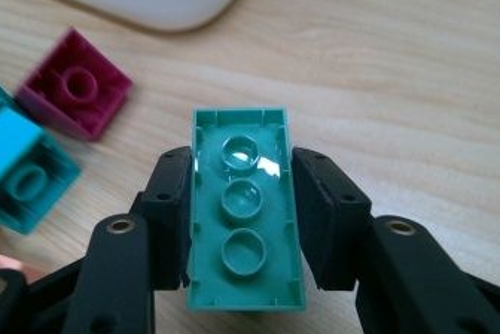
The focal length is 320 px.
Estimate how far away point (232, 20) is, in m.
0.168
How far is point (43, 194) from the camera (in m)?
0.122
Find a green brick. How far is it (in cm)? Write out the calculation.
Pixel: (243, 209)
Edge pixels: (246, 109), (246, 309)
Size in the image = 309 − 109 = 200 px
Real size ≈ 6.0 cm
Depth = focal length × real size ÷ size in the image = 320 × 6.0 ÷ 200 = 9.6 cm
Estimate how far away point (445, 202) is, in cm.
12.0
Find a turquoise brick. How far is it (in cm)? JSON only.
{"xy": [5, 170], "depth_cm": 9.9}
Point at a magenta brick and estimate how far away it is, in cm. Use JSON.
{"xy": [73, 87], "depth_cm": 13.1}
